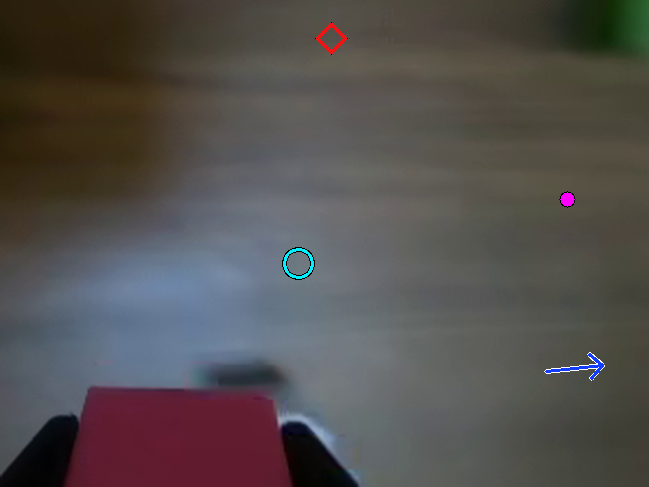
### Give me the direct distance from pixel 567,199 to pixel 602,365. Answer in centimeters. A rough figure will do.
6

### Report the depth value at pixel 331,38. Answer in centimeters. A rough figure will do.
21

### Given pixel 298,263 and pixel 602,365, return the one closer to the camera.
pixel 298,263

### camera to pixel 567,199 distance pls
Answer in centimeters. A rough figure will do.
24

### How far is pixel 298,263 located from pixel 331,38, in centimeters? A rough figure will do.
7

